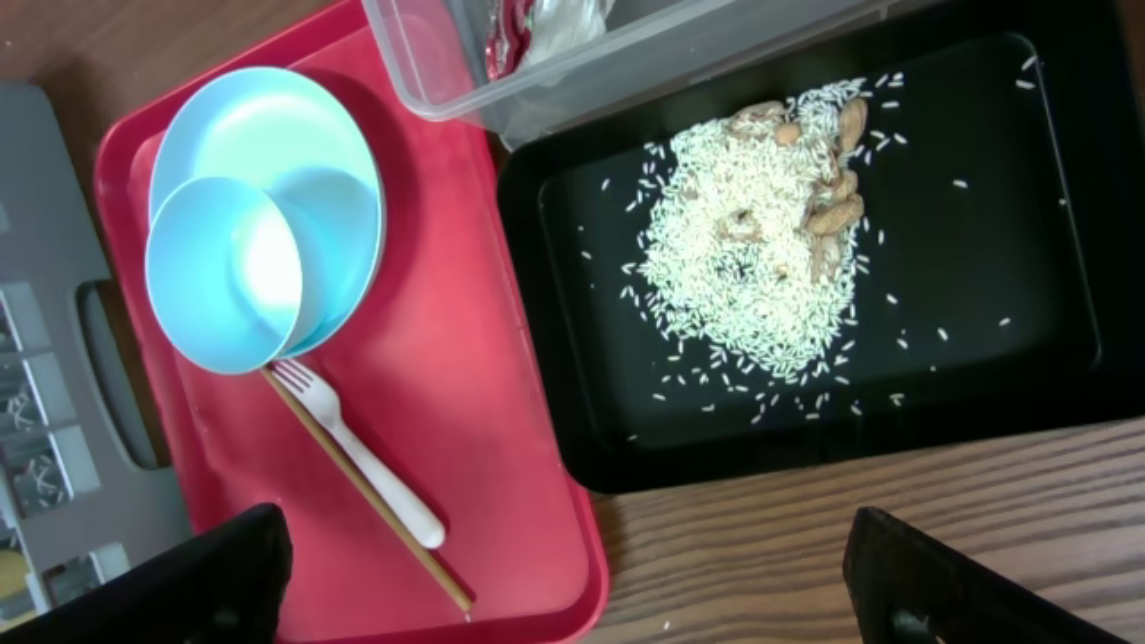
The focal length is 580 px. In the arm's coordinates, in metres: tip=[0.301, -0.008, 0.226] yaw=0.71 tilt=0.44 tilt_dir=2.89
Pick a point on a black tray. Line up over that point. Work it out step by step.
Black tray: pixel (573, 387)
Where the gripper would land: (678, 355)
Gap right in the image ~ -0.058 m
Gap up in the image ~ -0.020 m
Image right, in the arm's axes = (cos(yaw), sin(yaw)) = (cos(0.71), sin(0.71)) = (0.758, 0.652)
Image up, in the arm's axes = (-sin(yaw), cos(yaw)) = (-0.652, 0.758)
Move = gap right * image right + gap up * image up = -0.058 * (0.758, 0.652) + (-0.020) * (-0.652, 0.758) = (-0.031, -0.053) m
New position = tip + move = (0.301, -0.008) + (-0.031, -0.053) = (0.270, -0.061) m
Distance to move = sqrt((-0.031)**2 + (-0.053)**2) = 0.061 m
Already lined up (within 0.02 m)? 0.061 >= 0.02, so no
